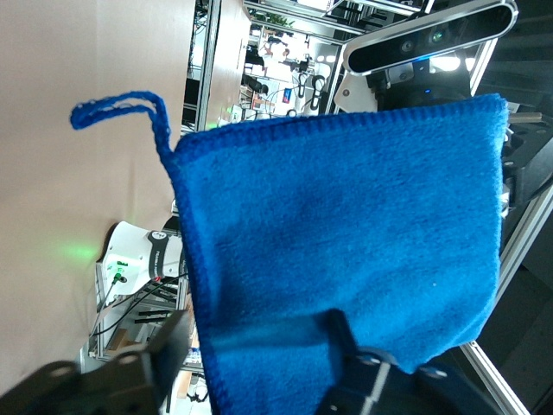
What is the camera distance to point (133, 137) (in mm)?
916

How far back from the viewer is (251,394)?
146mm

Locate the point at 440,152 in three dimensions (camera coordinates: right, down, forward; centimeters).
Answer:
(7.3, -2.6, 15.0)

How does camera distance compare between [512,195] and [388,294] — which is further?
[512,195]

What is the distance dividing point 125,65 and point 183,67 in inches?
23.15

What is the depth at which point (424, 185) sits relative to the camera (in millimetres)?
152

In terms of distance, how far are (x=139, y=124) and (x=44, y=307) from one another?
21.11 inches

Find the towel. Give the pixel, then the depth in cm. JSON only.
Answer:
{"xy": [346, 243], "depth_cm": 14.8}

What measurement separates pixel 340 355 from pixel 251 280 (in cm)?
4.5

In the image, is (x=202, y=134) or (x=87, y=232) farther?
(x=87, y=232)

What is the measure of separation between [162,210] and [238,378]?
4.402ft

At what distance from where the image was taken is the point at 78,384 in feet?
0.34

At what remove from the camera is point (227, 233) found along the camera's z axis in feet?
0.45

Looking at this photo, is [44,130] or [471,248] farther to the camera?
[44,130]

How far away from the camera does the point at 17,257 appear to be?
1.692ft

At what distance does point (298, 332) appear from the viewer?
0.489 ft

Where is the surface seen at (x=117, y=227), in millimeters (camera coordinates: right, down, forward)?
(-434, 45, 896)

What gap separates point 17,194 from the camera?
0.49 m
